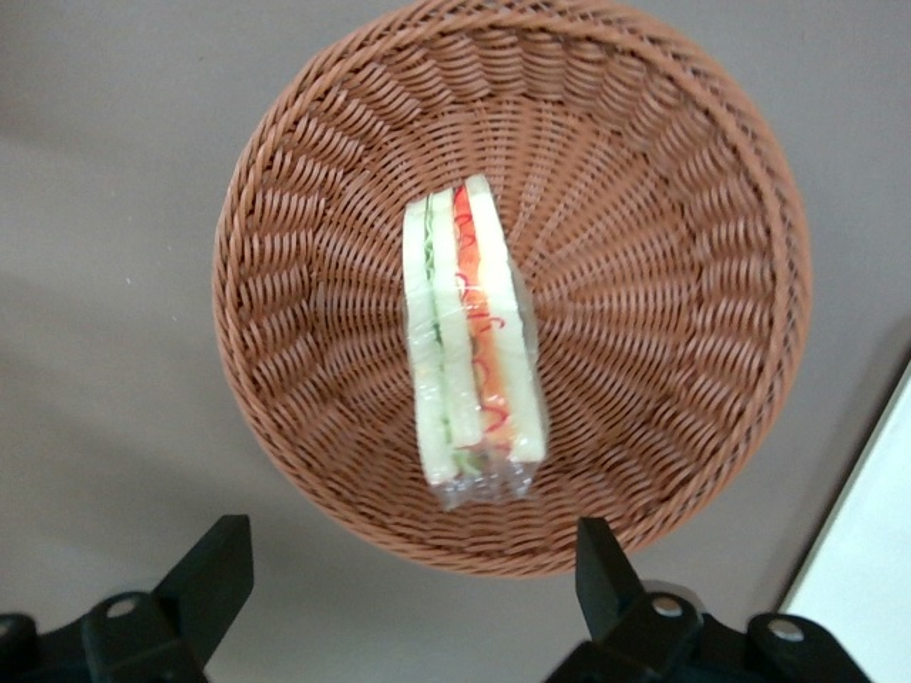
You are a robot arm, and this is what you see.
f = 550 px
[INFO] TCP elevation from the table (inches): 7.0
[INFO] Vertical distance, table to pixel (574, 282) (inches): 0.7
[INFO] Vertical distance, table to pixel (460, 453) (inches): 4.9
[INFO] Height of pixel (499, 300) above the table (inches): 3.6
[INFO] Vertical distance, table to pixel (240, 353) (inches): 2.2
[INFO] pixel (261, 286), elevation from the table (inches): 1.6
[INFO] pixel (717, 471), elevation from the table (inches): 2.1
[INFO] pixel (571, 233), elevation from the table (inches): 0.7
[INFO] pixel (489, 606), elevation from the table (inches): 0.0
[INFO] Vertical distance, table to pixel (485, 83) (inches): 0.8
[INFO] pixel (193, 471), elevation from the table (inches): 0.0
